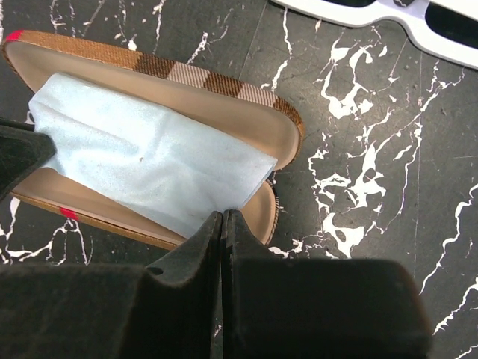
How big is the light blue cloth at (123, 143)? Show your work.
Physical span: about 12.3 cm
Opposite edges: (32, 98), (244, 204)
Span in pixels = sqrt((244 - 32)^2 + (204 - 98)^2) = 237 px
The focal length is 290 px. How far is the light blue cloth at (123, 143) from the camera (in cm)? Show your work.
Depth = focal length * physical span / span in pixels = 290 * 12.3 / 237 = 15.1 cm
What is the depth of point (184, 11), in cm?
17.2
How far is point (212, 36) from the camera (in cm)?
17.3
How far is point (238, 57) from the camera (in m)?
0.174
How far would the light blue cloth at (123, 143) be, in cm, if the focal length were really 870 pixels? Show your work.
Depth = focal length * physical span / span in pixels = 870 * 12.3 / 237 = 45.2 cm
